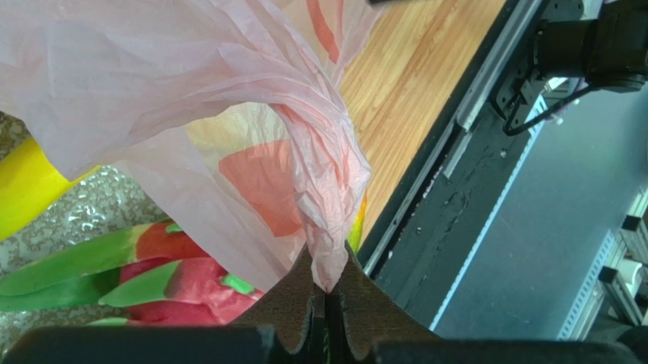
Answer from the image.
Which of the spot at (481, 242) and the spot at (391, 289) is at the front, depth-wise?
[A] the spot at (481, 242)
[B] the spot at (391, 289)

[B]

Range to the spot at (584, 37)?
[A] 305 mm
[B] 463 mm
[C] 201 mm

[B]

how far apart the spot at (147, 307) and the spot at (391, 289)
[A] 168 mm
[B] 460 mm
[C] 762 mm
[D] 278 mm

[D]

How far apart, point to point, are the spot at (584, 37) and the spot at (406, 162)?
[A] 333 mm
[B] 235 mm

[B]

Is the spot at (317, 103) set back farther from the camera than the spot at (406, 162)?
[A] Yes
[B] No

[B]

